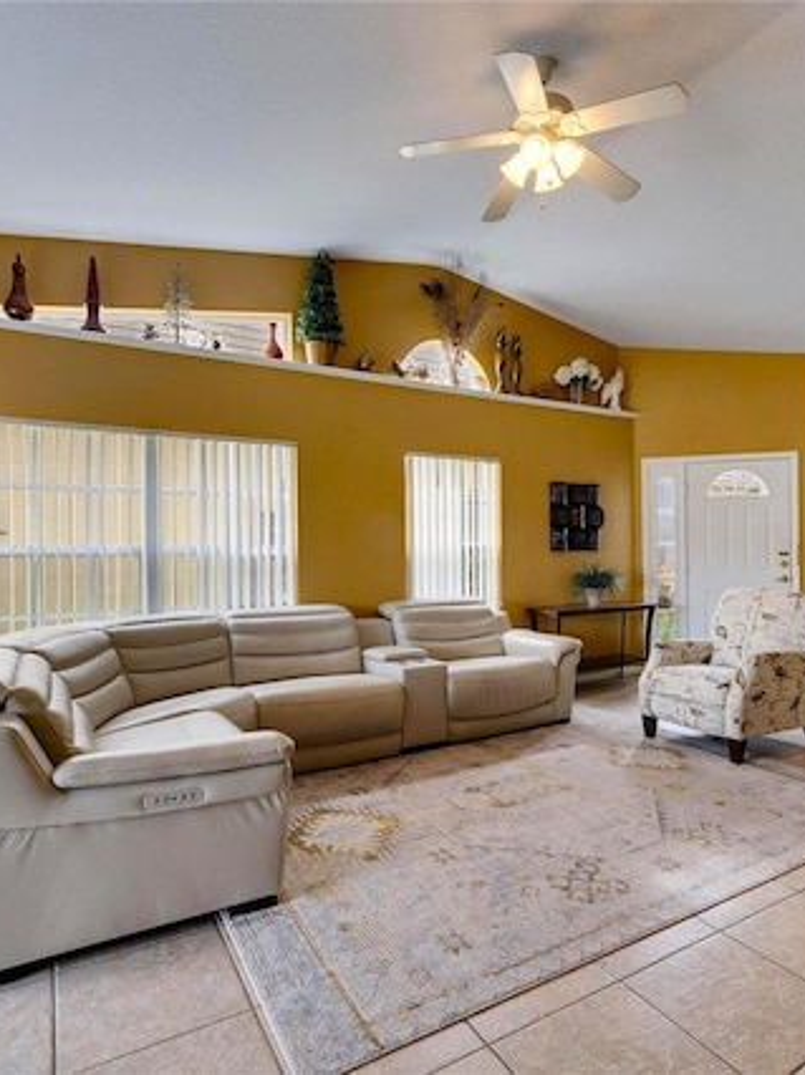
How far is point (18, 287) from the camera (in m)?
3.820
